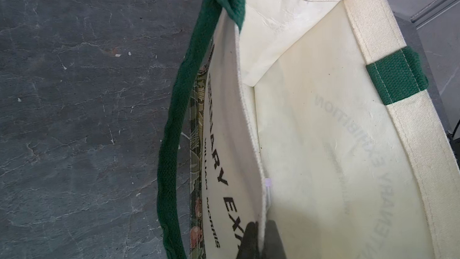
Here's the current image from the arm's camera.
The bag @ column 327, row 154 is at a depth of 24.1 centimetres.
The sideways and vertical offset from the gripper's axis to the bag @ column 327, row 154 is 7.7 centimetres right and 5.5 centimetres down.
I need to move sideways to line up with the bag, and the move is 7.7 centimetres right.
